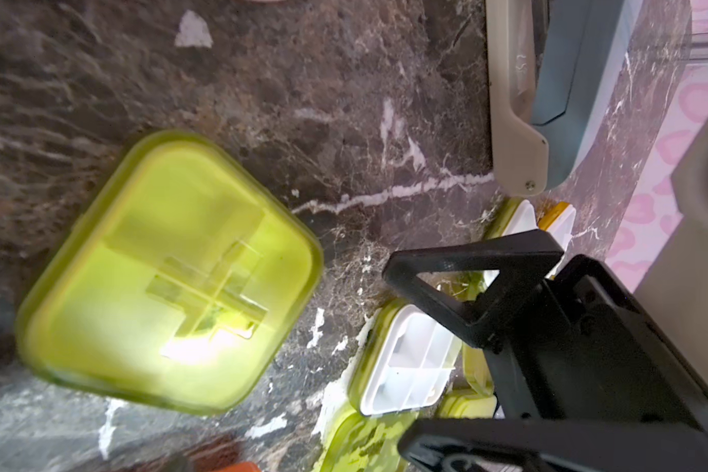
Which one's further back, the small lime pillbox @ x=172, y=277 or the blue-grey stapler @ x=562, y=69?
the blue-grey stapler
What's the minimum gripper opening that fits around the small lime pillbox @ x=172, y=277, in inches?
3 inches
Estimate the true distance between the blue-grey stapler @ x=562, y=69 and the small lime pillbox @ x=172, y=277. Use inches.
8 inches
